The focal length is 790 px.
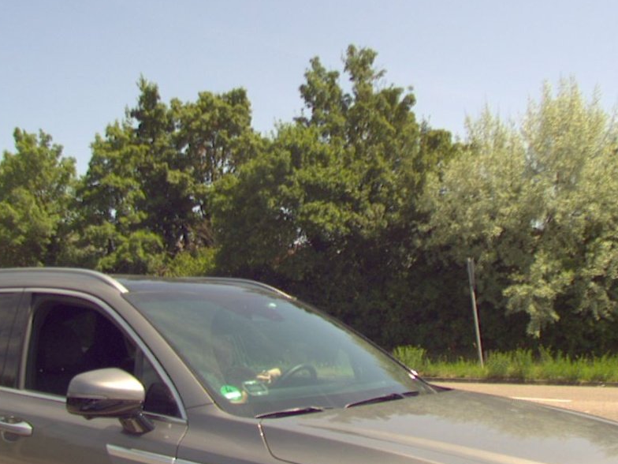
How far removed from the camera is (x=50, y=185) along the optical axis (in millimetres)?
29642

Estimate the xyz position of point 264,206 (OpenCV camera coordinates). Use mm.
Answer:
(-1379, -719, 23556)

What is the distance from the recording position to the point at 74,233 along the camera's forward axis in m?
29.6

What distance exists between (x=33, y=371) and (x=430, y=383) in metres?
1.76

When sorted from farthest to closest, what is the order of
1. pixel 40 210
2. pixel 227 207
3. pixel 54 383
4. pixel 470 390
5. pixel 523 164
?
pixel 40 210
pixel 227 207
pixel 523 164
pixel 54 383
pixel 470 390

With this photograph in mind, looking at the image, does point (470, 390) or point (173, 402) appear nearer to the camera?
point (470, 390)

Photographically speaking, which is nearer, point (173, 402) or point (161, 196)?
point (173, 402)

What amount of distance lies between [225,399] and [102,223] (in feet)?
85.7

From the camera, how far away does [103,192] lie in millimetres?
29129

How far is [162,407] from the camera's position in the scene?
4.56 metres

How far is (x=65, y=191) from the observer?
30.6 metres

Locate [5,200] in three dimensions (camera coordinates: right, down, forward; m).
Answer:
(-11.53, -1.24, 28.97)

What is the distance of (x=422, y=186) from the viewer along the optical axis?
79.3ft

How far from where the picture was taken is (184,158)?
30.2 m

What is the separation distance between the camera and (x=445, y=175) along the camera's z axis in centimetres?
2588

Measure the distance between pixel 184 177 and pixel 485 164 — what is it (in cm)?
1131

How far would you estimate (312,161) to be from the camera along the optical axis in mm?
24251

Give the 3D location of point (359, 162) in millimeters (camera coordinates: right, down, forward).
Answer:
(1467, -2090, 25560)

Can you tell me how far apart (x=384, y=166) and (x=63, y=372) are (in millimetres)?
22337

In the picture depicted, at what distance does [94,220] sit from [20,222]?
279 centimetres

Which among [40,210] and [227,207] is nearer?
[227,207]

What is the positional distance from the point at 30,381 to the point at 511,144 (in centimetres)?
2054

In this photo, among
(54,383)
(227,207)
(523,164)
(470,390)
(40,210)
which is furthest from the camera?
(40,210)
